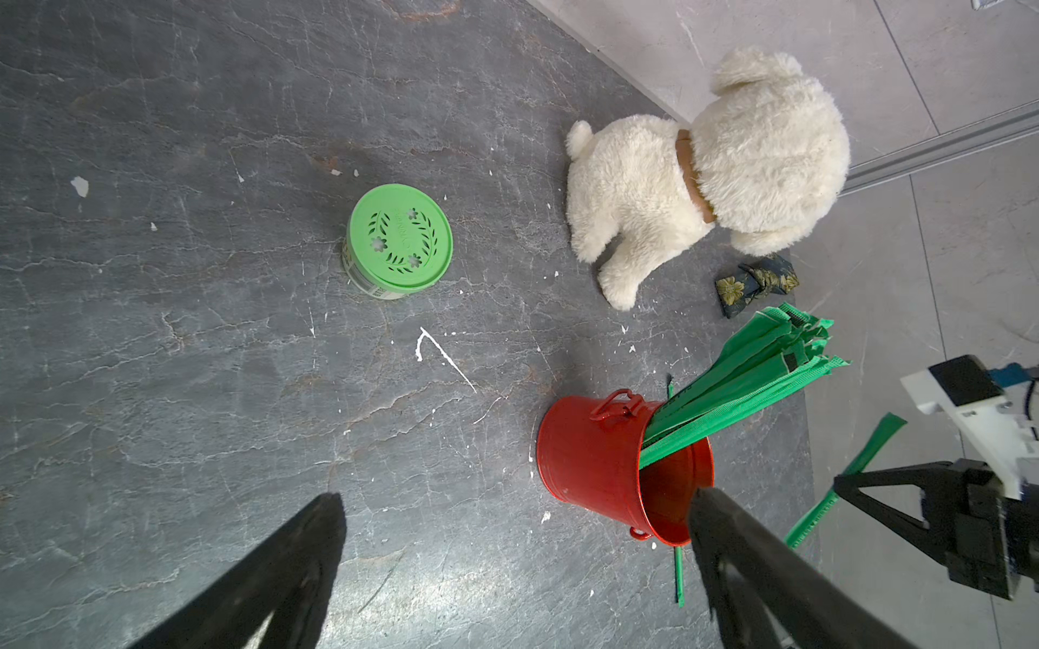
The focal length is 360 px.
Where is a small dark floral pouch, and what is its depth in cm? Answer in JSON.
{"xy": [763, 278], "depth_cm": 57.2}
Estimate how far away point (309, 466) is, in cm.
23.4
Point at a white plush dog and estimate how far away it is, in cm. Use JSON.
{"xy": [770, 138], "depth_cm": 27.0}
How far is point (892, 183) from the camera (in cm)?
68.9
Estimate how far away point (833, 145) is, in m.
0.264
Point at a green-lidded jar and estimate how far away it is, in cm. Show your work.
Location: (398, 244)
Edge pixels: (347, 230), (451, 256)
Span in pixels = sqrt((451 - 347)**2 + (256 - 230)**2) = 107 px
Real span ~ 6.6 cm
Depth = focal length * real span / span in pixels = 360 * 6.6 / 107 = 22.2 cm
